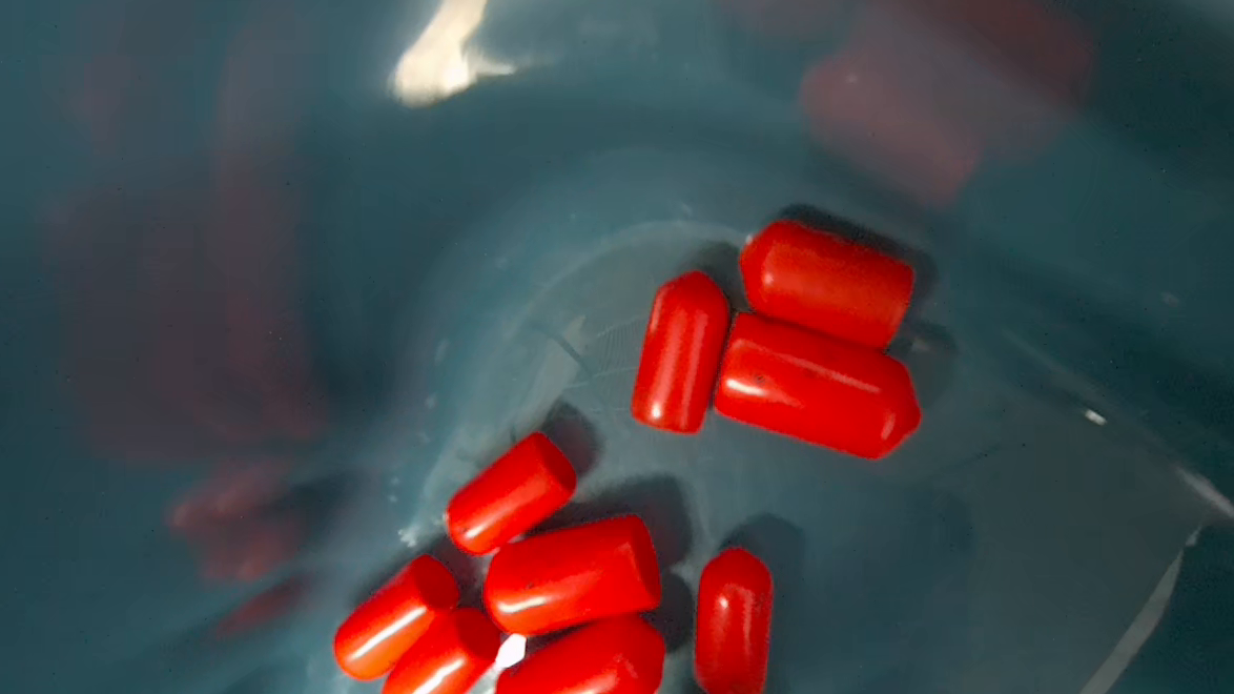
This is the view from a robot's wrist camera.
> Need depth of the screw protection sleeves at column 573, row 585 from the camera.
93 millimetres
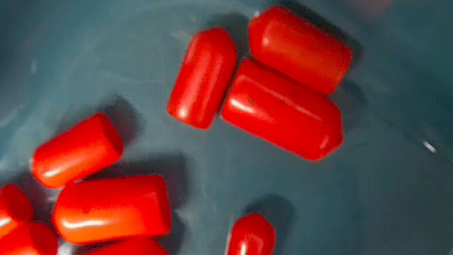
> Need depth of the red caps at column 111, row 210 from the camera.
93 millimetres
